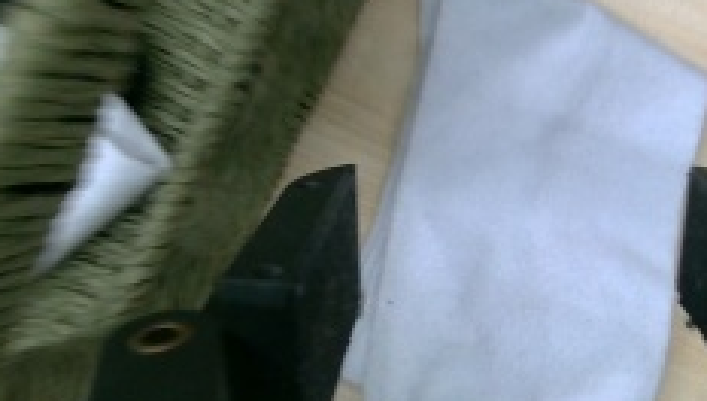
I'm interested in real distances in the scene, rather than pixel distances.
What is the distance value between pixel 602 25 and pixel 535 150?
42 millimetres

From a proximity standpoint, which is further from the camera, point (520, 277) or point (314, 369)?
point (520, 277)

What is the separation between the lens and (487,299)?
191 millimetres

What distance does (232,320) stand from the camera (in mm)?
76

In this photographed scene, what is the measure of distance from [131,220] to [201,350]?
139mm

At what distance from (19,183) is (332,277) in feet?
0.133

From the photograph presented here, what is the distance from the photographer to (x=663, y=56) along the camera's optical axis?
0.182 m

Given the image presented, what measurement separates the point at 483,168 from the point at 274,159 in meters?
0.060

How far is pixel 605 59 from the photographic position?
0.185 meters

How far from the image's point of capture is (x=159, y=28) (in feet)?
0.664

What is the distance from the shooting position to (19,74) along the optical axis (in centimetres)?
8.3

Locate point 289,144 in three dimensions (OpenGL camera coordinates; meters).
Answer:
(-0.017, 0.016, -0.193)

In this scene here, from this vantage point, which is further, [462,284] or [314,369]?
[462,284]

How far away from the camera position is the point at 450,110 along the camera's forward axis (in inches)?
7.61

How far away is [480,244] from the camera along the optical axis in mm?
192

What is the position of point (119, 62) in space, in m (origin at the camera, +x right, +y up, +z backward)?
(-0.031, 0.019, -0.096)

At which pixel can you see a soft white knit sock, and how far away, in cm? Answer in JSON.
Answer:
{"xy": [535, 253], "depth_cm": 18.9}

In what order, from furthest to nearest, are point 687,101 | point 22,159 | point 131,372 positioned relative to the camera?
1. point 687,101
2. point 22,159
3. point 131,372
